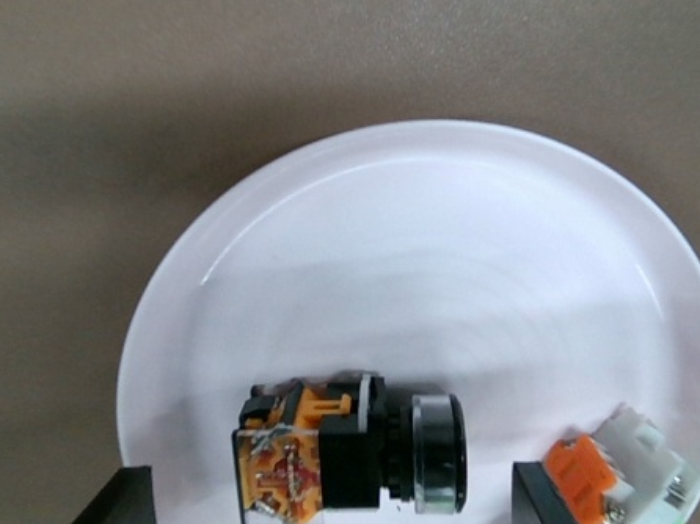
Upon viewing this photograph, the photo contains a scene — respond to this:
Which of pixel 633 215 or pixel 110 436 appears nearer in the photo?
pixel 633 215

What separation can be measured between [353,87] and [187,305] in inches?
3.15

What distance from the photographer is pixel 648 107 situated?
0.176 metres

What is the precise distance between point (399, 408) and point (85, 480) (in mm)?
110

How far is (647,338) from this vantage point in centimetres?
19.1

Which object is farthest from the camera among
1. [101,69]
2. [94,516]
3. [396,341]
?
[396,341]

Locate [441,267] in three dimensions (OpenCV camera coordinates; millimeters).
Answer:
(28, 2, 186)

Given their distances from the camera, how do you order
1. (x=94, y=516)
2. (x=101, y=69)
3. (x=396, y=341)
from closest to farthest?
(x=94, y=516) < (x=101, y=69) < (x=396, y=341)

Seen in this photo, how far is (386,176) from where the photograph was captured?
0.566ft

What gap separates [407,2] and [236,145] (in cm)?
6.3

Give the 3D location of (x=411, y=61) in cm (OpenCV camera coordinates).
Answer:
(1.8, -5.7, 17.1)

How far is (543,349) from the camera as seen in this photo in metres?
0.195

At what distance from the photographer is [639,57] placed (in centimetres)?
17.1

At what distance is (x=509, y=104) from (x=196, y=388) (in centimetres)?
12.9

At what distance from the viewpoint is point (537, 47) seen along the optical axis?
17.0 cm

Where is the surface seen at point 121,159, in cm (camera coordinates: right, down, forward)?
(-6.6, -3.0, 17.7)

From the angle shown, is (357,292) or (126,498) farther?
(357,292)

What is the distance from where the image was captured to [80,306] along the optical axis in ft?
0.624

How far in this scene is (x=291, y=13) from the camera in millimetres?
166

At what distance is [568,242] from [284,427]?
0.329 feet

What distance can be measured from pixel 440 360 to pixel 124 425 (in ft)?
0.321

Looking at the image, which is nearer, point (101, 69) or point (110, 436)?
point (101, 69)

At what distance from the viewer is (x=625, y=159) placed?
0.180 metres
